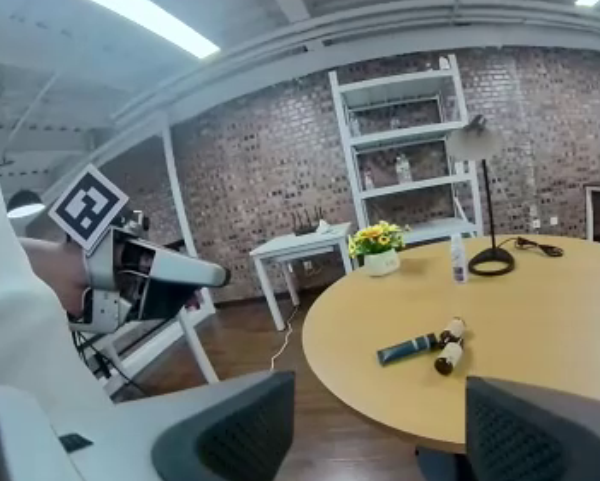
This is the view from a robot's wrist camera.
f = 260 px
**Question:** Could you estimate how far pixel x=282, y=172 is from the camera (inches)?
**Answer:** 112.5in

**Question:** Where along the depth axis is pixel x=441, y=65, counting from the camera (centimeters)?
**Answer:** 157.5cm

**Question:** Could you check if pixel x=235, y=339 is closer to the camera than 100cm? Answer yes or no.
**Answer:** no

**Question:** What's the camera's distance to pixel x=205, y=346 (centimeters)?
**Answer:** 250.1cm

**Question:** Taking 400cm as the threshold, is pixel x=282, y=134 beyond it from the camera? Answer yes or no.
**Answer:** no

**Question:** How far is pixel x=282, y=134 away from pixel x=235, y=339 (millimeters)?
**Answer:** 2144mm

